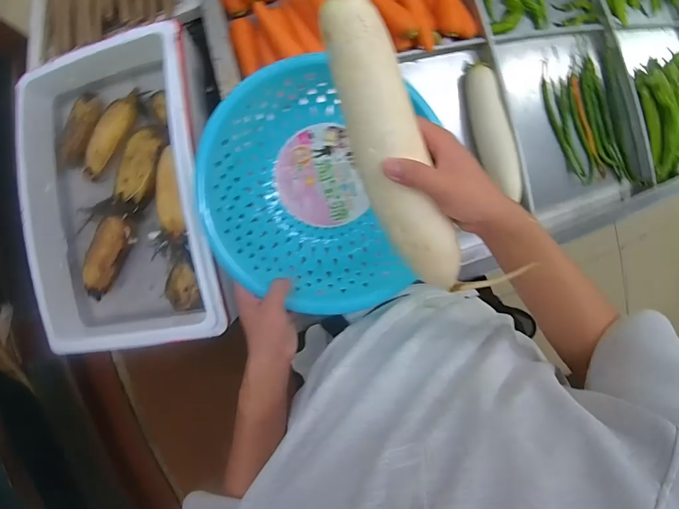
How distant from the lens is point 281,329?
454 mm

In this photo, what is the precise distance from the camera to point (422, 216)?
343 mm

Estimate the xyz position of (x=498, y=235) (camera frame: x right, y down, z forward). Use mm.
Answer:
(148, -16, 356)

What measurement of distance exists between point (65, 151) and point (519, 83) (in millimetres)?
916

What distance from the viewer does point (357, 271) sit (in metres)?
0.56

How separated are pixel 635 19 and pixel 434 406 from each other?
1033mm

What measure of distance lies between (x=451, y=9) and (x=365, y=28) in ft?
1.63

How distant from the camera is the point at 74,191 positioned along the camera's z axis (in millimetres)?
638

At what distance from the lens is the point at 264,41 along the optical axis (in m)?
0.65

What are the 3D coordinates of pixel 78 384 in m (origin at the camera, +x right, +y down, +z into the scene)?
(-1.013, 0.535, 1.285)

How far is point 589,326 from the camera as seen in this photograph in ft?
1.14

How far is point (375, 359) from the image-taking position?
0.40 m

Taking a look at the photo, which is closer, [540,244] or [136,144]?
[540,244]

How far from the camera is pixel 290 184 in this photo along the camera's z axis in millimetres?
573

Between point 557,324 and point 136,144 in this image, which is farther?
point 136,144

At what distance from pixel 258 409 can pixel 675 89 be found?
1084mm

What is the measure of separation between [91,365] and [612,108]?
6.354 ft

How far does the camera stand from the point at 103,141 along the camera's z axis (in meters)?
0.60

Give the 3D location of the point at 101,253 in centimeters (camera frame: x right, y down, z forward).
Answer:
(-41.8, 0.8, 62.2)

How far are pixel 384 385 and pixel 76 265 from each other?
59.5cm
